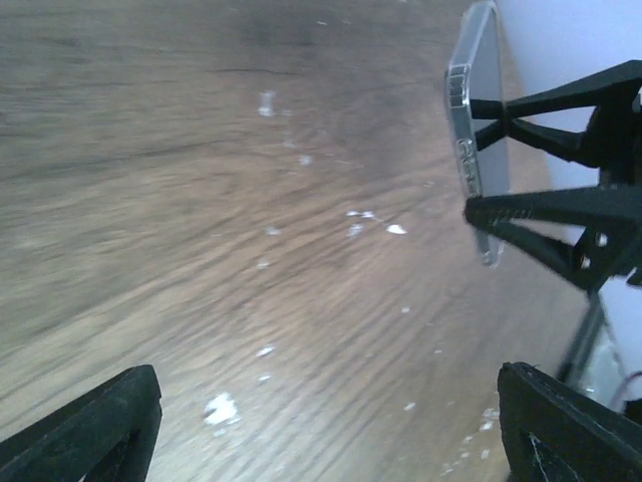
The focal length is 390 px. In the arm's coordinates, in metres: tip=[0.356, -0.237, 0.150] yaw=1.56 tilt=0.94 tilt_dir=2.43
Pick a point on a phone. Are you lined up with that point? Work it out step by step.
Phone: at (473, 74)
Spot straight below the gripper: (144, 362)
Error right in the image ≈ 0.083 m
Error up in the image ≈ 0.124 m
Image right, in the arm's axes = (cos(yaw), sin(yaw)) = (cos(1.56), sin(1.56)) = (0.011, 1.000)
Image up, in the arm's axes = (-sin(yaw), cos(yaw)) = (-1.000, 0.011)
Move = error right · image right + error up · image up = 0.083 · (0.011, 1.000) + 0.124 · (-1.000, 0.011) = (-0.123, 0.084) m
New position = tip + move = (0.356, -0.237) + (-0.123, 0.084) = (0.233, -0.153) m
Length of the move = √((-0.123)² + 0.084²) = 0.149 m
Lined up (within 0.02 m)? 0.149 ≥ 0.02, so no
